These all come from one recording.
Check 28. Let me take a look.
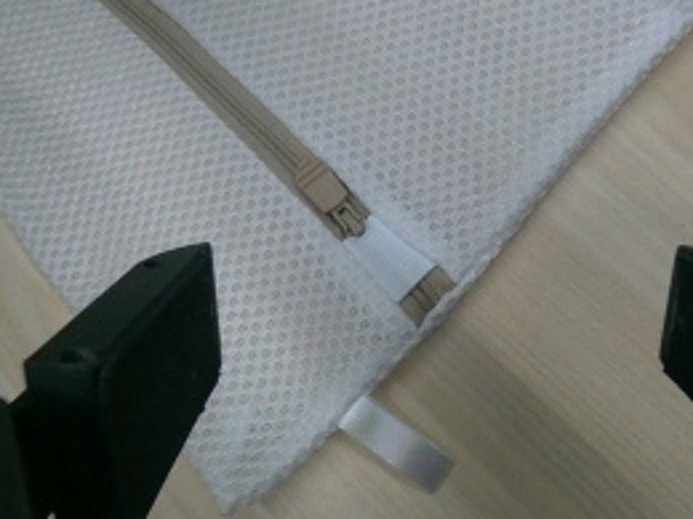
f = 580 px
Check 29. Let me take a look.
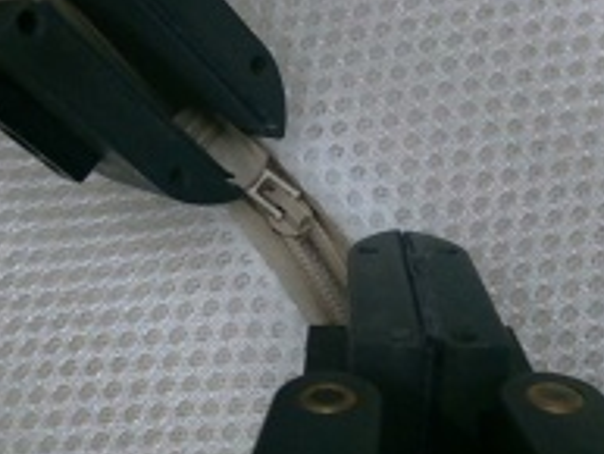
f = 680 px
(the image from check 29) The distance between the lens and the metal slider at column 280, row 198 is 120 mm.
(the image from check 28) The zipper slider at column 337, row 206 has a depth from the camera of 176 mm.
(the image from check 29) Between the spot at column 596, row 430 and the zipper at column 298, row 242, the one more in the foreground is the spot at column 596, row 430.
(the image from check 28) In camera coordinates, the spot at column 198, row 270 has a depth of 92 mm.
